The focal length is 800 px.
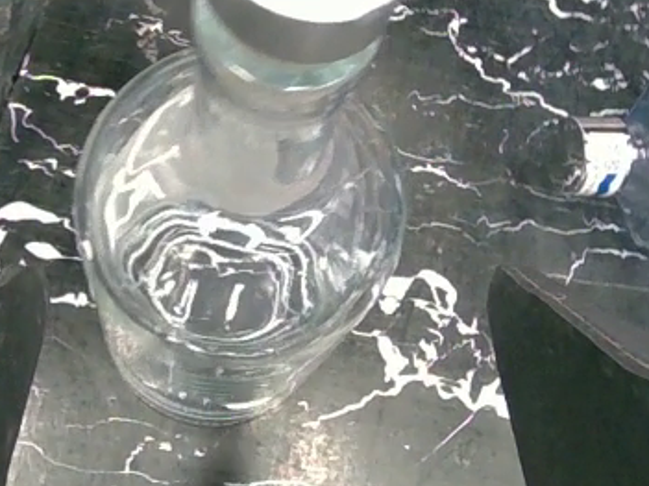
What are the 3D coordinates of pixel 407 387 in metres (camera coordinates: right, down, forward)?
(0.034, 0.060, 0.348)

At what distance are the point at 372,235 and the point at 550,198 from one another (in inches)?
7.94

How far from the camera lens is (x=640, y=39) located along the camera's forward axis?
0.433m

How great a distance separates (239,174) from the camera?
17.0 centimetres

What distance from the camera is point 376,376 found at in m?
0.347

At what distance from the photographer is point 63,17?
37.5 centimetres

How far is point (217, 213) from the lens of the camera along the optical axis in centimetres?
18.7

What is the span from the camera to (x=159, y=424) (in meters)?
0.324

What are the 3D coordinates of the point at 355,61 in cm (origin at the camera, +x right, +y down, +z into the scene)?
(0.5, -3.0, 13.1)

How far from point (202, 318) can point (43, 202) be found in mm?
175

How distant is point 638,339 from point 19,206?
293 mm

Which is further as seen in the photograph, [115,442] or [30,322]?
[115,442]

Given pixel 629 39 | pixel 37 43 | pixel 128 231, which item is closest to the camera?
pixel 128 231

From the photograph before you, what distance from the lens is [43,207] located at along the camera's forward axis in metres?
0.343

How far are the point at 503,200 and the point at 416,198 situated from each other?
0.043 meters

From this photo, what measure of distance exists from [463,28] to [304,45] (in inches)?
12.37

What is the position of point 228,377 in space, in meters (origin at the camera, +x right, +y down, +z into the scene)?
(-0.029, 0.039, 0.239)

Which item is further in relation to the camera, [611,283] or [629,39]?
[629,39]

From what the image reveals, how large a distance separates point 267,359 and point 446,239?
176 mm

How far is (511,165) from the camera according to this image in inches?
15.46

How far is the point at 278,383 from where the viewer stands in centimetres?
27.0

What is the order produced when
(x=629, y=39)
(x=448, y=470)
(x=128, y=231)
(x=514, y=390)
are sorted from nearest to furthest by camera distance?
(x=514, y=390) → (x=128, y=231) → (x=448, y=470) → (x=629, y=39)
